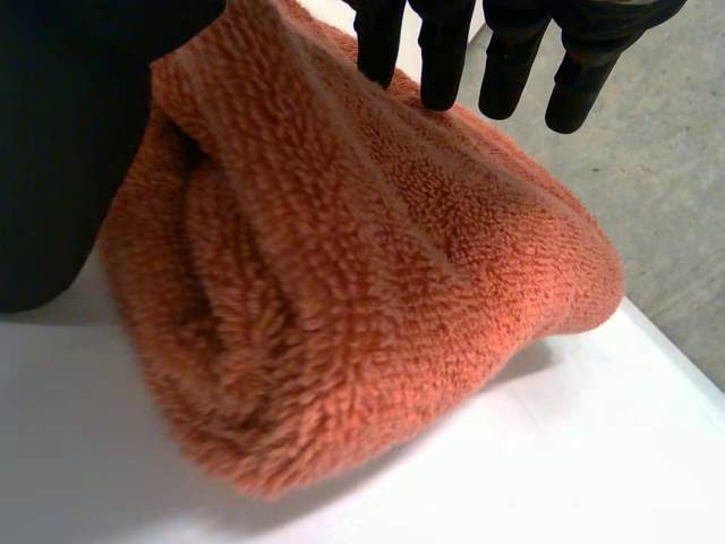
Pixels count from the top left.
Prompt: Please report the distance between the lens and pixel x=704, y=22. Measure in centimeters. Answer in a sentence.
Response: The estimated depth of pixel x=704, y=22 from the camera is 60.6 cm.

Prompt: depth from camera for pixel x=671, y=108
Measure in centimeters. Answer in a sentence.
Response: Pixel x=671, y=108 lies at roughly 62.1 cm from the camera.

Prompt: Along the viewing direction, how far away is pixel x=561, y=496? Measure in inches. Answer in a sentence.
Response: The depth of pixel x=561, y=496 is 6.3 in.

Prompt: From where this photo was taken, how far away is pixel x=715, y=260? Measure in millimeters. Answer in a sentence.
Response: The range from the camera to pixel x=715, y=260 is 571 mm.

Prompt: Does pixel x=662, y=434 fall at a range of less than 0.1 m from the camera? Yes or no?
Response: No

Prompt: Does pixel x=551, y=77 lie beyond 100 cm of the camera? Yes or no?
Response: No

